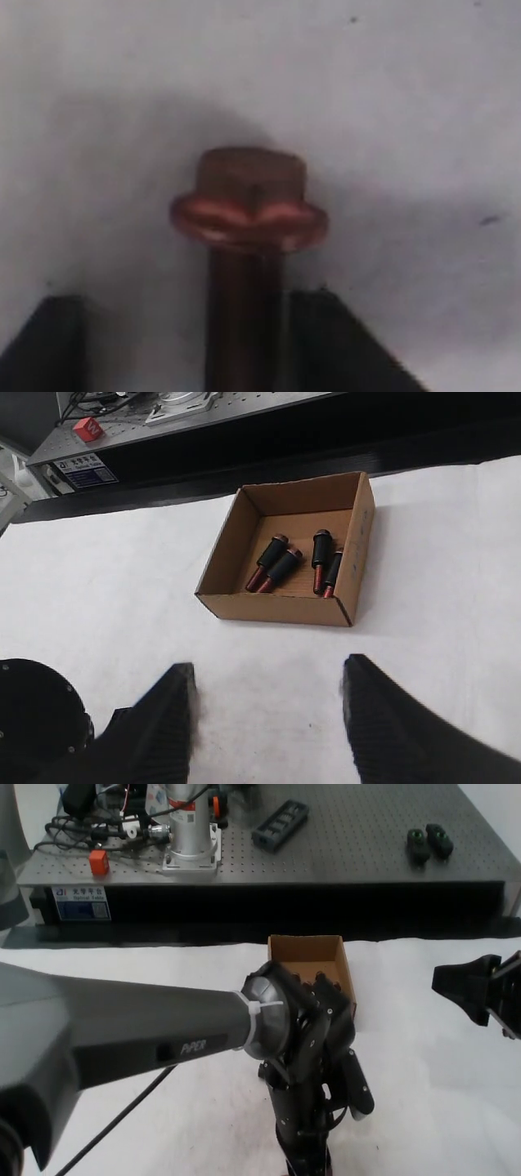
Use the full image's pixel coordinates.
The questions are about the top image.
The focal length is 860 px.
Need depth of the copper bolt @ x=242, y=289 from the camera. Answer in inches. The copper bolt @ x=242, y=289 sits about 4.4in away.
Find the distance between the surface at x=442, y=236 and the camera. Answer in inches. 5.2in from the camera.
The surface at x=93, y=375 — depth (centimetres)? It's roughly 12.5cm from the lens.
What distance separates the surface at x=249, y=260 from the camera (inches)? Maybe 4.3in.
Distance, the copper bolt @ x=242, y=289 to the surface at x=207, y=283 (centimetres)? Estimated: 0.8cm.
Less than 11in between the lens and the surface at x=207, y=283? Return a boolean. True
